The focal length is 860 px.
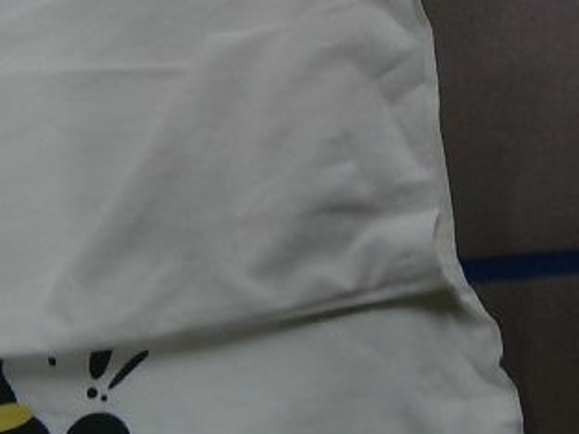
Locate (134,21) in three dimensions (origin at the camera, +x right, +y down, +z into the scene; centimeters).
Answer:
(-6.7, -8.6, 38.6)

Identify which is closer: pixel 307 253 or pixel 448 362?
pixel 448 362

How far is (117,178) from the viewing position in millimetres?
369

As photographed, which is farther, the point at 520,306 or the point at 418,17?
the point at 418,17

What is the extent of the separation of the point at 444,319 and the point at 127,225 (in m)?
0.137

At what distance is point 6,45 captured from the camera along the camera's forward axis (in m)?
0.400

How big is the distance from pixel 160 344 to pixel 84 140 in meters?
0.097

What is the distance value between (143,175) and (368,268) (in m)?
0.105

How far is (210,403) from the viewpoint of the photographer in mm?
337

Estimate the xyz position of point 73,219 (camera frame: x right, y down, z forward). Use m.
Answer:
(-0.090, 0.001, 0.369)

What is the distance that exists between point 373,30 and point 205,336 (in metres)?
0.143

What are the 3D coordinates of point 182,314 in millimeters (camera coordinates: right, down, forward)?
(-42, 39, 344)

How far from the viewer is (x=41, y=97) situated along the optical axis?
0.388m

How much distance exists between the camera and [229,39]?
1.219 feet

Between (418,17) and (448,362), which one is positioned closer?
(448,362)

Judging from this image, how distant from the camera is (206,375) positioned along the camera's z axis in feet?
1.114

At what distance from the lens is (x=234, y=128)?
36.2cm

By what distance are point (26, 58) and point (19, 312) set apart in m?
0.115

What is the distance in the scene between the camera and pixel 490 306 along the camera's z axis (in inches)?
12.59

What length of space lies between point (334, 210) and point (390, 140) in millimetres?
36

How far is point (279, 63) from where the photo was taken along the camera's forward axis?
0.363 meters
